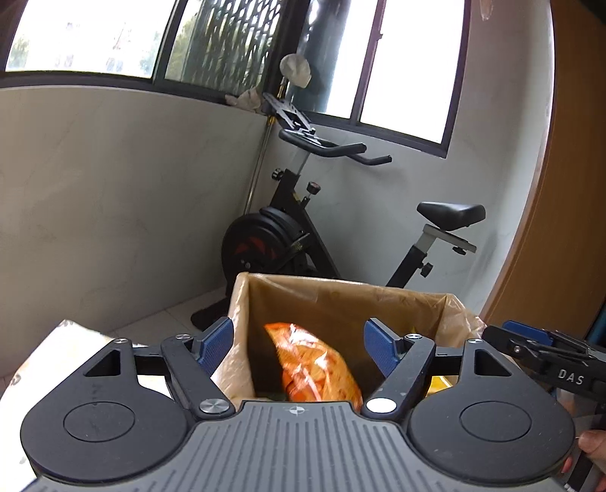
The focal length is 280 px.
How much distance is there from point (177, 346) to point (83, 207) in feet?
3.429

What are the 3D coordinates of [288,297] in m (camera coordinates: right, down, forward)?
(-0.010, 0.050, 0.333)

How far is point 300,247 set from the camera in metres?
1.163

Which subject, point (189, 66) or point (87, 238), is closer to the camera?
point (87, 238)

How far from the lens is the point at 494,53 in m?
0.811

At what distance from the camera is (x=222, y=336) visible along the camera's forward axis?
117 millimetres

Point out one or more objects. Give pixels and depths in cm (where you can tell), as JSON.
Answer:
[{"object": "orange snack bag", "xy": [316, 369]}, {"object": "paper-lined cardboard box", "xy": [341, 299], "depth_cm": 34.0}]

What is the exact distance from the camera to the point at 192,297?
1.474 meters

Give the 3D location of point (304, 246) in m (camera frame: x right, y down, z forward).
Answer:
(0.031, -0.034, 1.170)

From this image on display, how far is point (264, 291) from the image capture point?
1.070 feet

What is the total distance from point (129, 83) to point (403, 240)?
136.3 centimetres

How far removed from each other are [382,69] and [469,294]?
1211 mm

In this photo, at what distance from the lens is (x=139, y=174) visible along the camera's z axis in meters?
0.973

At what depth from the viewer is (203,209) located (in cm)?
133.3

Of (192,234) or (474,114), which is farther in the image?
(192,234)

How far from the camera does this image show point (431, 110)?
46.29 inches

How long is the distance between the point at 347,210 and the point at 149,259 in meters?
0.950

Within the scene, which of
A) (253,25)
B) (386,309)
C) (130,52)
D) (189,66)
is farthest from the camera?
(253,25)
